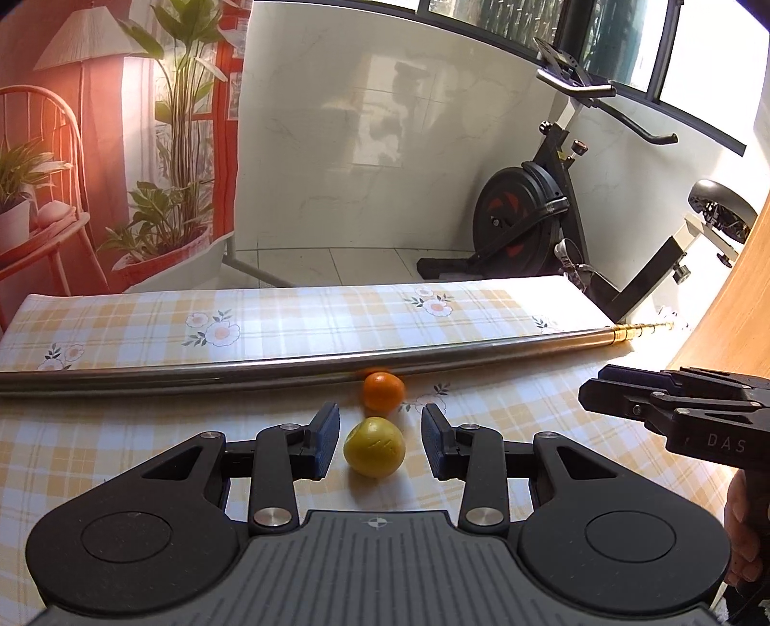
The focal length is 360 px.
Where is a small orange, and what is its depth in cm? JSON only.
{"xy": [384, 390], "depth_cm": 30.9}
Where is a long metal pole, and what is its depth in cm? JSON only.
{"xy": [289, 369], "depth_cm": 31.1}
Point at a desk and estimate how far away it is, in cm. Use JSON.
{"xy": [121, 434], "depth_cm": 24.2}
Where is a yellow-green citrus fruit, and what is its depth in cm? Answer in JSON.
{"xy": [374, 447], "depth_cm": 25.0}
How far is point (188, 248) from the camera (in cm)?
92.1
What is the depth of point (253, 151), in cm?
110.5
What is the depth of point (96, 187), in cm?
57.5
